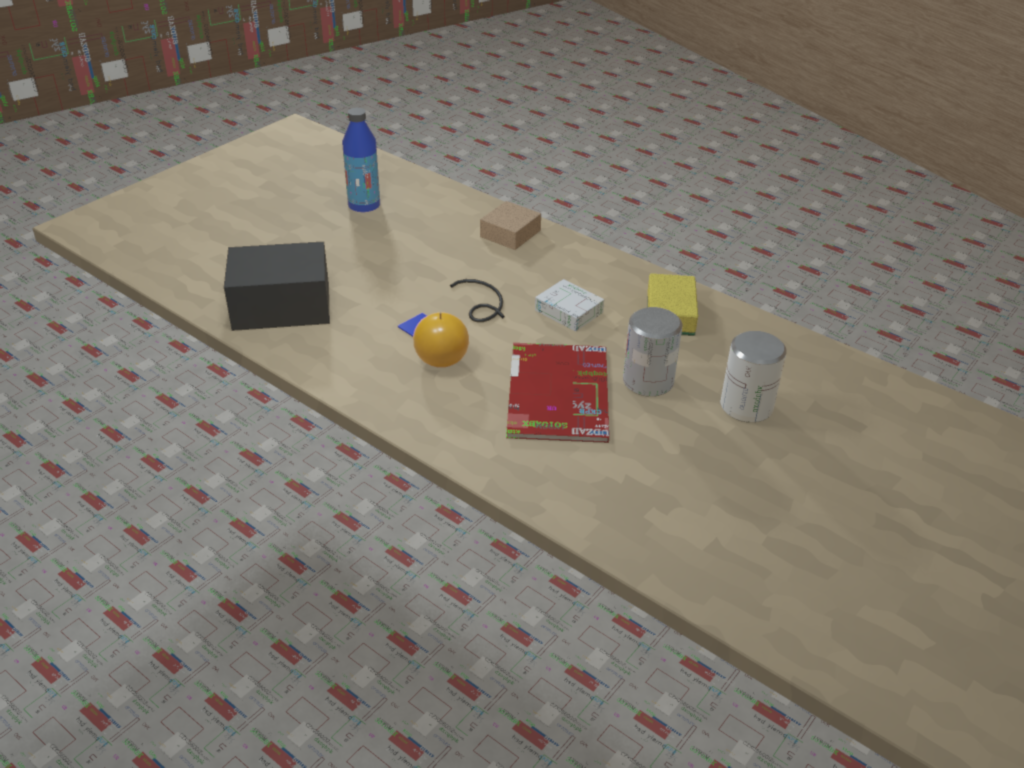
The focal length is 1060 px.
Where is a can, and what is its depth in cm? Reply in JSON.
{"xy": [753, 376], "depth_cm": 141.6}
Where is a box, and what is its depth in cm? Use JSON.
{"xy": [569, 305], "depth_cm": 163.8}
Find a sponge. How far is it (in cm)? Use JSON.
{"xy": [675, 298], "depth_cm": 163.8}
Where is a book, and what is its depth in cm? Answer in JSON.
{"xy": [558, 393], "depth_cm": 149.8}
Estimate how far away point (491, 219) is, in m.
1.817
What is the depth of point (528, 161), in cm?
364.6
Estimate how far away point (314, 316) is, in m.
1.621
